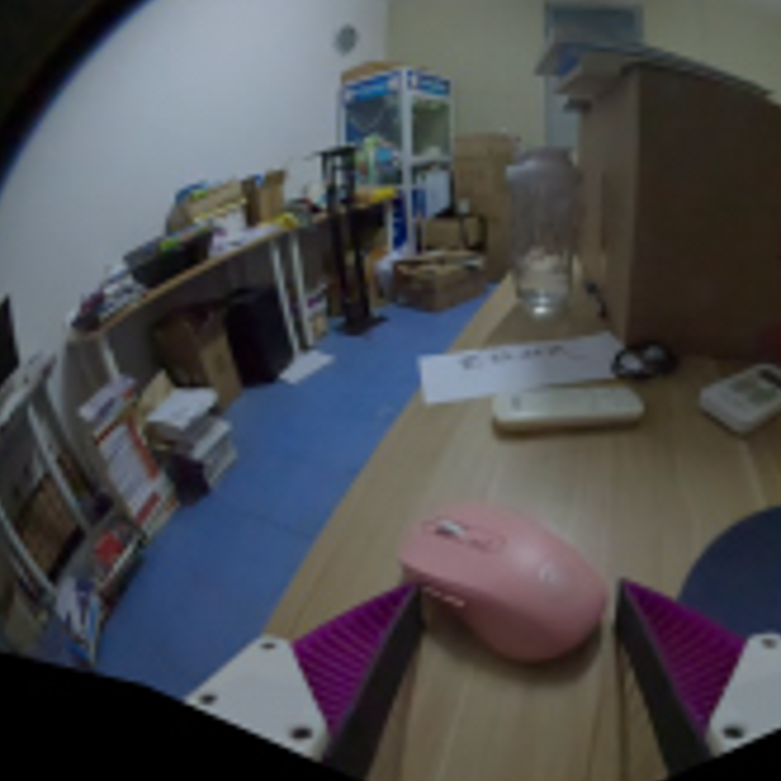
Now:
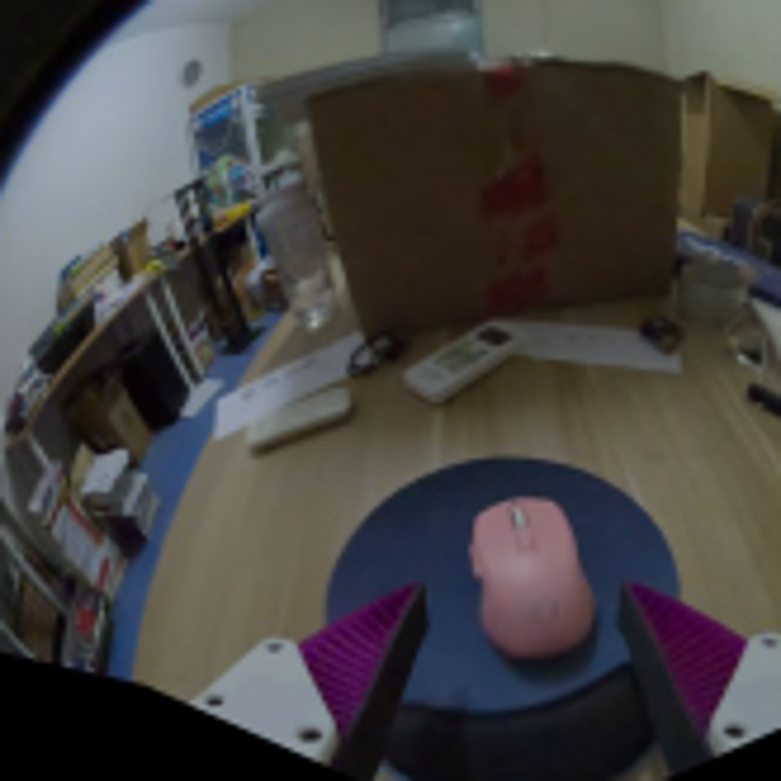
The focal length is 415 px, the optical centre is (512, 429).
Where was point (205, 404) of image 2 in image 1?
[311, 375]
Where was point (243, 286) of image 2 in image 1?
[373, 270]
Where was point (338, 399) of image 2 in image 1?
[629, 399]
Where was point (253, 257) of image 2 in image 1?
[386, 245]
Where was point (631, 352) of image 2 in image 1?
out of view
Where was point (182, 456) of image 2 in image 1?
[272, 418]
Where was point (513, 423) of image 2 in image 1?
out of view
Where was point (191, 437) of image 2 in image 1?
[287, 402]
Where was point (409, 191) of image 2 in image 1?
[724, 203]
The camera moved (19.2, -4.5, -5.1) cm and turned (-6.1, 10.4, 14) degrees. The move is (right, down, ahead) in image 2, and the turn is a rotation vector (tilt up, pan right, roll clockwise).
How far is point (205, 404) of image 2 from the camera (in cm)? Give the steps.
Same point in image 1: (311, 375)
Lens distortion: too large to triangulate
Depth ≈ 172.7 cm
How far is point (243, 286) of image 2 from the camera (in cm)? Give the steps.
Same point in image 1: (373, 270)
Lens distortion: too large to triangulate
Depth ≈ 228.1 cm
